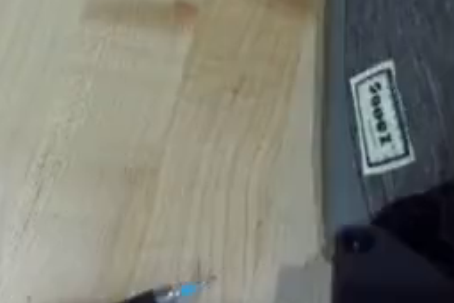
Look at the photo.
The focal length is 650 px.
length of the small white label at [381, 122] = 4 centimetres
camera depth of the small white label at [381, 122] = 22 centimetres
